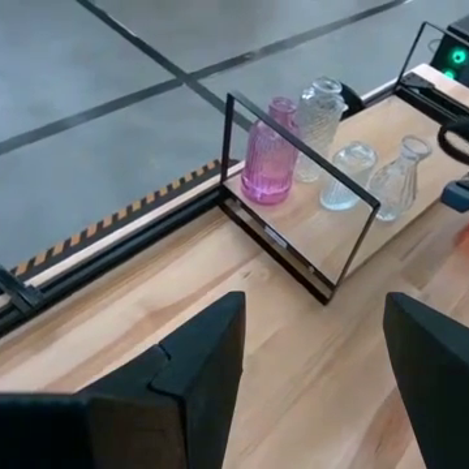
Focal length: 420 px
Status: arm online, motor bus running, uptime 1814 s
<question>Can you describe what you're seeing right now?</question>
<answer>I see a wooden table with a pink glass vase and several clear glass vessels standing behind a black frame, with my dark gripper jaws in the foreground and a grey floor beyond.</answer>
<question>Is the gripper more to the left than the pink vase at <270, 155> is?</question>
<answer>No</answer>
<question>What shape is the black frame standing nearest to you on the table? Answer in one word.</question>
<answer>Rectangular</answer>
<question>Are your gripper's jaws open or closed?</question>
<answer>My gripper's jaws are open.</answer>
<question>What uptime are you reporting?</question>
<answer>My reported uptime is 1814 s.</answer>
